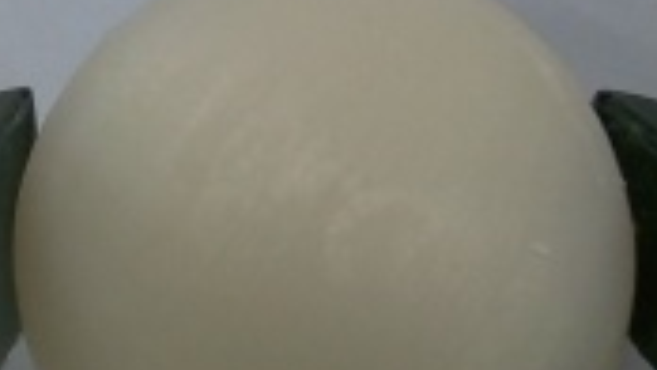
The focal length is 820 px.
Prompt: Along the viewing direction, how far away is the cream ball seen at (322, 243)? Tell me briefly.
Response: Approximately 0.073 m.

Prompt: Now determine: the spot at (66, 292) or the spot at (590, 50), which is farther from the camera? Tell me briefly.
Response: Farther: the spot at (590, 50)

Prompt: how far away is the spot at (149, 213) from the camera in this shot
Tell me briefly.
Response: It's roughly 0.074 m from the lens.

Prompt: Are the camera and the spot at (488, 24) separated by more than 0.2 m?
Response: No

